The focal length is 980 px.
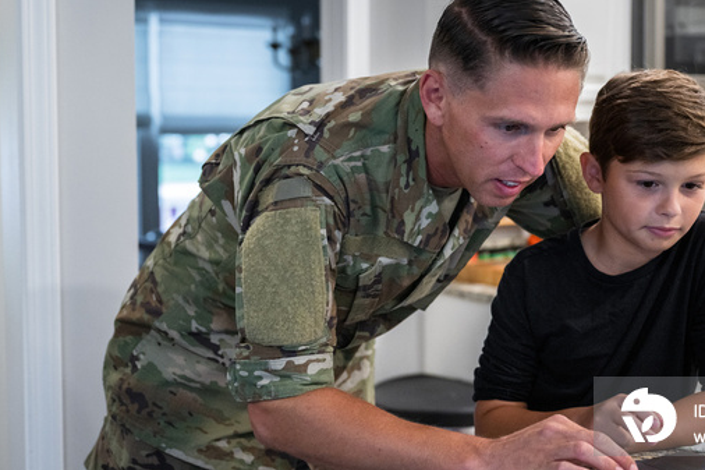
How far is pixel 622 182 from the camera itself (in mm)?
1383

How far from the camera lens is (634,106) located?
1.37 meters

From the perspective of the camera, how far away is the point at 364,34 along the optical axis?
2835 mm

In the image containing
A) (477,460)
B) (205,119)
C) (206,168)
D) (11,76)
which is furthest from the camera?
(205,119)

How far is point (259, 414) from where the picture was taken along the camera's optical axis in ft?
3.85

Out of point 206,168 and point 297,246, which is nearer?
point 297,246

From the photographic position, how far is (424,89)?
1.26 meters

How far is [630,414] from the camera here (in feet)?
3.87

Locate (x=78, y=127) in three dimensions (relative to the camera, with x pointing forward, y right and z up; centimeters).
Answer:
(221, -61, 24)

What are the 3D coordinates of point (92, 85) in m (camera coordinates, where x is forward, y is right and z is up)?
(2.22, -0.59, 0.34)

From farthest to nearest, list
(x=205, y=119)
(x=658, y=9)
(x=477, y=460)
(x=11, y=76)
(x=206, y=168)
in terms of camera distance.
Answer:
(x=205, y=119)
(x=658, y=9)
(x=11, y=76)
(x=206, y=168)
(x=477, y=460)

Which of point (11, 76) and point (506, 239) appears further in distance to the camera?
point (506, 239)

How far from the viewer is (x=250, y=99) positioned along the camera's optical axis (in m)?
7.61

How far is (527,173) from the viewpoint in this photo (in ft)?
3.88

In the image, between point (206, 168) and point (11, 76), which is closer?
point (206, 168)

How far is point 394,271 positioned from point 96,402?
3.77ft

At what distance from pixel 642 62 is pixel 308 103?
5.60ft

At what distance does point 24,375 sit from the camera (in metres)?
2.16

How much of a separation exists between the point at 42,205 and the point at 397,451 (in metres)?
1.29

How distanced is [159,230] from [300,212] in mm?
5855

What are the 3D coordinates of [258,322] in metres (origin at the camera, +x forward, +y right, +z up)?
(1.14, -0.11, -0.10)

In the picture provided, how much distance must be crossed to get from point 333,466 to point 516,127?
46 centimetres

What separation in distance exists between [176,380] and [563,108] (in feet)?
2.42
